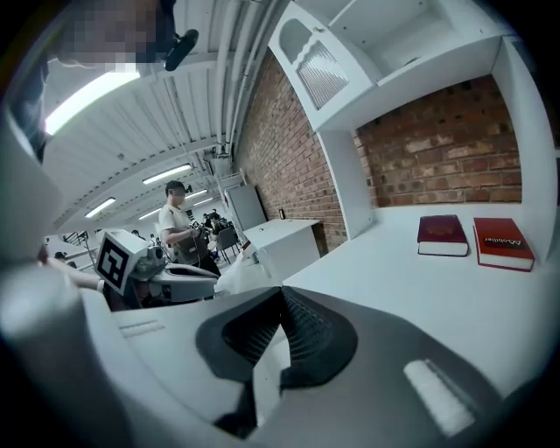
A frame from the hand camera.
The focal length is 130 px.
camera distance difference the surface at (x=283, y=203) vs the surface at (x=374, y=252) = 129 cm
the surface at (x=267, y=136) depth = 140 cm
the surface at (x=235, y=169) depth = 338 cm
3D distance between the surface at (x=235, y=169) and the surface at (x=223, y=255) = 231 cm
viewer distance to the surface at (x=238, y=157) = 284 cm
